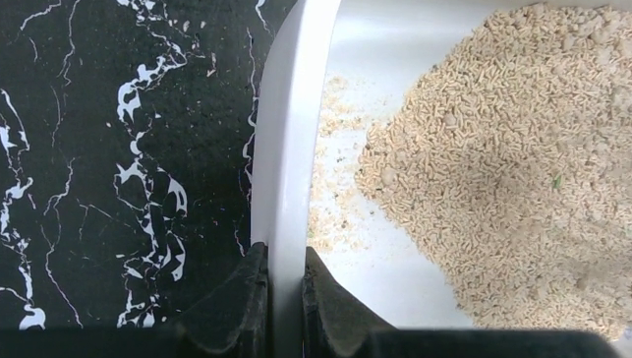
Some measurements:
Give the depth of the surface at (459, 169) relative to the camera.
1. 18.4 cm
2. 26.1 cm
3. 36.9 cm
2. 26.1 cm
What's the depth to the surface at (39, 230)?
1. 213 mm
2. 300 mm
2. 300 mm
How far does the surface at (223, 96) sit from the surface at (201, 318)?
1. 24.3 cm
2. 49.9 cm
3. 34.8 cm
1. 24.3 cm
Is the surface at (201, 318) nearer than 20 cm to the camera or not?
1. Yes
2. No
1. Yes
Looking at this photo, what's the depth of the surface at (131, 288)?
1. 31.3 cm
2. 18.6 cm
1. 31.3 cm
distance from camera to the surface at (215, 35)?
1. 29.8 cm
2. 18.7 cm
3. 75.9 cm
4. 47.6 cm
1. 29.8 cm
